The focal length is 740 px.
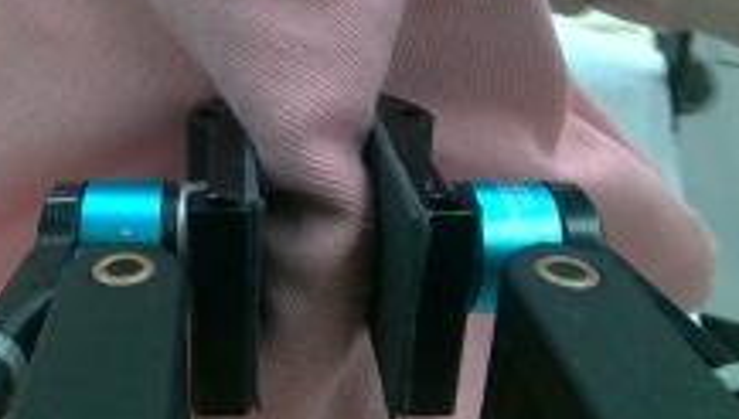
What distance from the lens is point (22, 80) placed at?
11.6 centimetres

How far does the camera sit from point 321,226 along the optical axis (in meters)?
0.097

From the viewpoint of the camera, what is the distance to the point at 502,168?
0.144 metres

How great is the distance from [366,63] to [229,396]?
0.048 m

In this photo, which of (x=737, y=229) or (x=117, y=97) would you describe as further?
(x=737, y=229)

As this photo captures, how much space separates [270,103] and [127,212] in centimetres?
2.4

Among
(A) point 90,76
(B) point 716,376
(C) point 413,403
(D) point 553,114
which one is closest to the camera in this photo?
(B) point 716,376

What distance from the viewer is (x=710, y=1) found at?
1.469 feet

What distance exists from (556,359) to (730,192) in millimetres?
1752

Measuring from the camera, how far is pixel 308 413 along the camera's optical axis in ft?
0.347

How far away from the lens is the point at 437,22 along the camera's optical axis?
0.426 ft

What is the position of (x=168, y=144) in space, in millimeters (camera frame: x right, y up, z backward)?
(-34, 11, -120)

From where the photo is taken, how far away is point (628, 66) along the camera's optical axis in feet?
1.834

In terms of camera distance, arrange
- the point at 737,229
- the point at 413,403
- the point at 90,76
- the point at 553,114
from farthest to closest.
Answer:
the point at 737,229, the point at 553,114, the point at 90,76, the point at 413,403

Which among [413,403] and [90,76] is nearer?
[413,403]

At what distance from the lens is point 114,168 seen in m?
0.121

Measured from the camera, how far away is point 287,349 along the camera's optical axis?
0.332ft

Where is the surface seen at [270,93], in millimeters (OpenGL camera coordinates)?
(-13, 15, -95)

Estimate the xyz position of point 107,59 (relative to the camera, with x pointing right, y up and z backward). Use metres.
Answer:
(-0.043, 0.025, -0.115)

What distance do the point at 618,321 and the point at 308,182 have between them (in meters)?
0.041

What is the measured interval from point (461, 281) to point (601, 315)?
0.020 meters

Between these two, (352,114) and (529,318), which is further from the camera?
(352,114)
